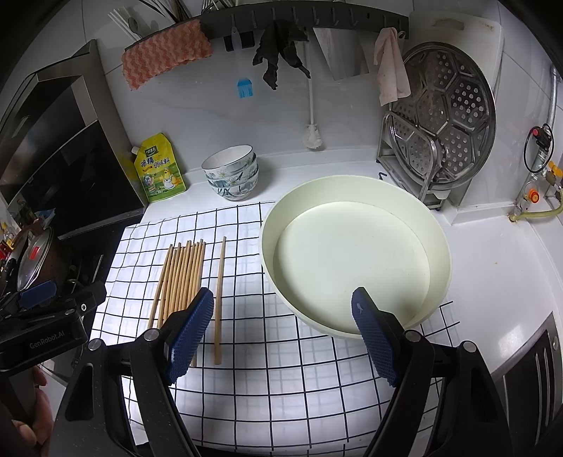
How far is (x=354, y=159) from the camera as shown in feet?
1.792

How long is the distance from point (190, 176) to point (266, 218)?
0.345 m

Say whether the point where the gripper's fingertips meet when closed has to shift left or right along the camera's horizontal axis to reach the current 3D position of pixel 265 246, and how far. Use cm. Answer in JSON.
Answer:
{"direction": "left", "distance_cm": 2.6}

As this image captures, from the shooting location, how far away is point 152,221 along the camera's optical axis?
0.462 m

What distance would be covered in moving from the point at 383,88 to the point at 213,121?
1.286 ft

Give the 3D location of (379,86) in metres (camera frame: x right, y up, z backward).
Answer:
(0.206, 0.326, -0.341)

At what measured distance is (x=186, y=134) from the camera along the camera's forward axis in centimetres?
45.8

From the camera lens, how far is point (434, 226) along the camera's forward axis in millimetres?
292

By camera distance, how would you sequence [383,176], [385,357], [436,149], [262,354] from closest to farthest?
1. [385,357]
2. [262,354]
3. [436,149]
4. [383,176]

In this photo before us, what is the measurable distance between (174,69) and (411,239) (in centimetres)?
60.3

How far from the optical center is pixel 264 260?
0.906 ft

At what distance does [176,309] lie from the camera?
31.8 cm

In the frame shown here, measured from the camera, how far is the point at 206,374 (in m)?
0.253

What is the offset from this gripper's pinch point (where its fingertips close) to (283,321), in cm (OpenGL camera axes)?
(0.0, -8.3, -17.2)

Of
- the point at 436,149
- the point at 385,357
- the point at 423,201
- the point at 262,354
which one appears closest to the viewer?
the point at 385,357

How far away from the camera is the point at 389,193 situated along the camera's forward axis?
1.182 feet

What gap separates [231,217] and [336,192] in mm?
216

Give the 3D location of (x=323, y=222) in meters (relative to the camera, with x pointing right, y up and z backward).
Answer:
(0.072, 0.031, -0.382)

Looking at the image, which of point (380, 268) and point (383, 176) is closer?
point (380, 268)

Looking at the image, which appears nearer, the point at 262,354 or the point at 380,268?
the point at 262,354

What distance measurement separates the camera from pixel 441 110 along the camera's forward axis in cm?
26.3

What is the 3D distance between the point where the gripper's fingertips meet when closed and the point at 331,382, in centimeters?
19.5

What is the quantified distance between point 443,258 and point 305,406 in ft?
0.941

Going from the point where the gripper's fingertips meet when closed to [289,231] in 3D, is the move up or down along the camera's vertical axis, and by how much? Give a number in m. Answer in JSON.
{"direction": "up", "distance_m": 0.051}

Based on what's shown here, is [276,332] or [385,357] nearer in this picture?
[385,357]

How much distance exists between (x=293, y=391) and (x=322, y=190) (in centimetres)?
33.3

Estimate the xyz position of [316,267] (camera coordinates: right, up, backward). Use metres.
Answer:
(0.052, -0.043, -0.327)
